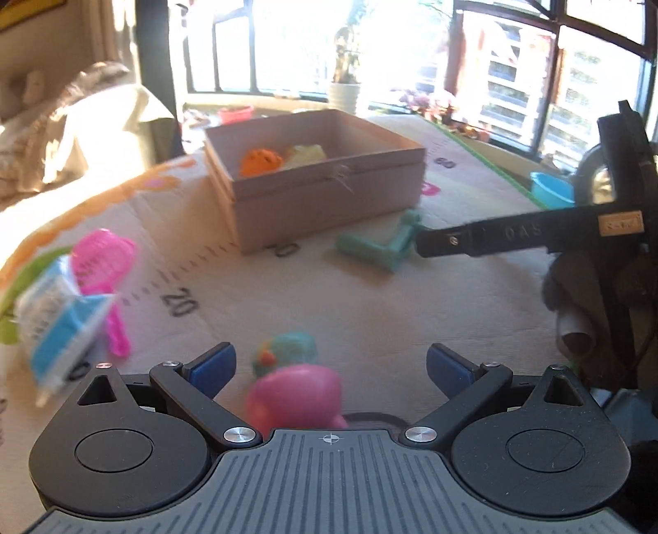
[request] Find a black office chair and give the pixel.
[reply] can't see any black office chair
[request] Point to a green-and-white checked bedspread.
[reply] can't see any green-and-white checked bedspread
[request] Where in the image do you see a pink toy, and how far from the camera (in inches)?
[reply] <296, 397>, 4.4 inches
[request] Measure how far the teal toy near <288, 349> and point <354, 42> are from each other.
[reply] 84.0 inches
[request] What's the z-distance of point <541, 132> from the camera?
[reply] 59.6 inches
